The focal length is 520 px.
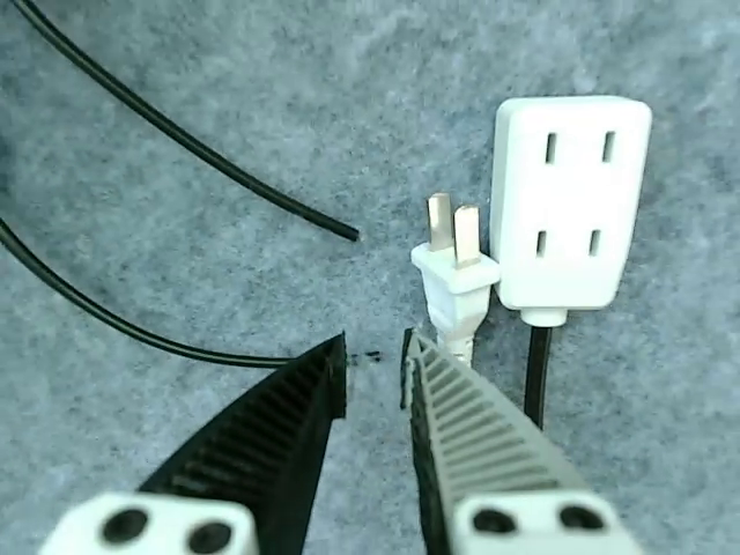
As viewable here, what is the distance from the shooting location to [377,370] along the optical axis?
158mm

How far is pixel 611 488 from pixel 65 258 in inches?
7.17

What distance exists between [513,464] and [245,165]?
0.096 metres

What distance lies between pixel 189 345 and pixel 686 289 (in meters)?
0.142

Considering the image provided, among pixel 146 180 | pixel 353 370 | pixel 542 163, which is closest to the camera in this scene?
pixel 542 163

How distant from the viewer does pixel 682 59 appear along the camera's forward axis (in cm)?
12.3

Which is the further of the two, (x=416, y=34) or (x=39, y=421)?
(x=39, y=421)

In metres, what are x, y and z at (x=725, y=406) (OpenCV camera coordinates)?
(0.108, 0.039, 0.159)

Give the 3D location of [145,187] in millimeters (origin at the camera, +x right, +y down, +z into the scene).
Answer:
(-59, -24, 138)

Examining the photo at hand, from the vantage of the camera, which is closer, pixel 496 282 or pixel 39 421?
pixel 496 282

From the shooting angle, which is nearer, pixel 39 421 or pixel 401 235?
pixel 401 235

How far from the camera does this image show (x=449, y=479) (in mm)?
82

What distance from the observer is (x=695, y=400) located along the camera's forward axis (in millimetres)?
158

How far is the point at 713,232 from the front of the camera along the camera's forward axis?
0.453ft

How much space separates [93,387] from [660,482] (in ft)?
0.603

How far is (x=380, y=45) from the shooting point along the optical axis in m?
0.124

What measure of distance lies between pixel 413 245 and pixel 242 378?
0.220ft

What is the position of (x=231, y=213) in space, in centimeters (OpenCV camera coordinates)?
(-3.7, -1.8, 14.0)

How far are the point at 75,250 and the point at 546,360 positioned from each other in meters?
0.136

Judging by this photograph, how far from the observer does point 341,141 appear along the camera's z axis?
0.434ft

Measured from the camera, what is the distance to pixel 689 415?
6.32 inches

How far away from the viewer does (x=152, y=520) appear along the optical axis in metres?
0.071

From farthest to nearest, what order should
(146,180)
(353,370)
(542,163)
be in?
(353,370) → (146,180) → (542,163)
